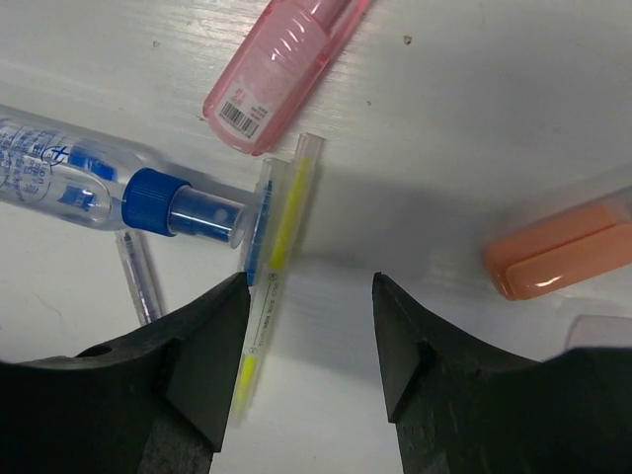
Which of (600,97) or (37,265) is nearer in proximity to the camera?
(600,97)

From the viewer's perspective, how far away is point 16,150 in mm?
133

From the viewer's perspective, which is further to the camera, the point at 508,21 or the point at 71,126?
the point at 71,126

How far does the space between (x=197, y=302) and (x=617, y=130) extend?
143 mm

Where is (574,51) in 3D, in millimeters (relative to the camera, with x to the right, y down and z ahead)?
(77, -56, 118)

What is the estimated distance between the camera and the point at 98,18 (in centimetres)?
13.6

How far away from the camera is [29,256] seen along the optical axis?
0.598ft

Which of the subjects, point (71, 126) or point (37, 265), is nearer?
point (71, 126)

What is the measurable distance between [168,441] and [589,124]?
0.487ft

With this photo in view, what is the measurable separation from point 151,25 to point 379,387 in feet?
0.573

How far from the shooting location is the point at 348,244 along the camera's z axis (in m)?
0.155

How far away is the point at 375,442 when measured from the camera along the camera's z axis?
0.638 ft

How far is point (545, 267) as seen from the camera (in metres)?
0.129

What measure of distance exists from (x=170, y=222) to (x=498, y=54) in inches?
4.83

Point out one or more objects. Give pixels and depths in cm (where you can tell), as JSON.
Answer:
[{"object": "slim clear yellow-cored pen", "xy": [278, 259]}, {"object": "ribbed pink highlighter", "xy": [287, 69], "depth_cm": 12.3}, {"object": "orange highlighter", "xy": [563, 252], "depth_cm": 12.6}, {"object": "clear blue-capped tube", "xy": [100, 197]}]

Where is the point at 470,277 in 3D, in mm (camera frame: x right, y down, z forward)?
(57, 17, 152)

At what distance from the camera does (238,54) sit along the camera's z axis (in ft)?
0.409

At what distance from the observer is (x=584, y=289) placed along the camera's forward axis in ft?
0.481
